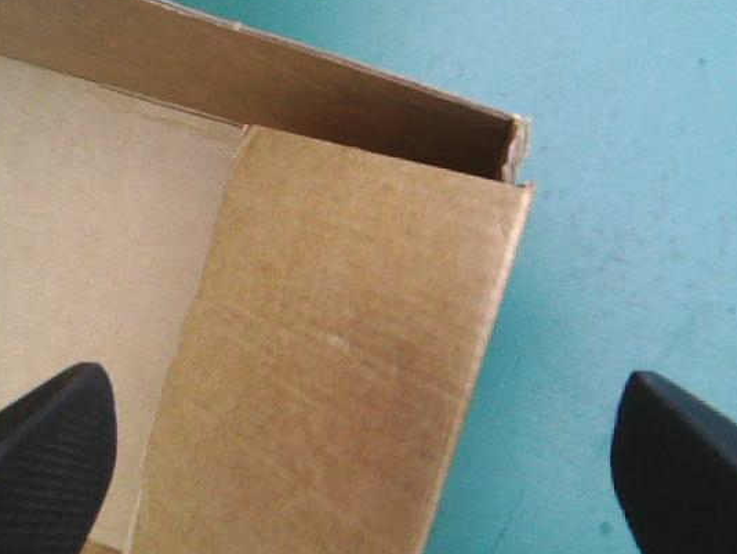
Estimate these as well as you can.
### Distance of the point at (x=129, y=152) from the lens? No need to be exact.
~27 cm

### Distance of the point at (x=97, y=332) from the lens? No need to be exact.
~28 cm

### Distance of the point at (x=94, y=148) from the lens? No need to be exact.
~27 cm

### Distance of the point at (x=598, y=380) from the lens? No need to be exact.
~26 cm

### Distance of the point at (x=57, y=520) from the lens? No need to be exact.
~10 cm

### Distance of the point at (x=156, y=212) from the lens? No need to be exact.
~27 cm

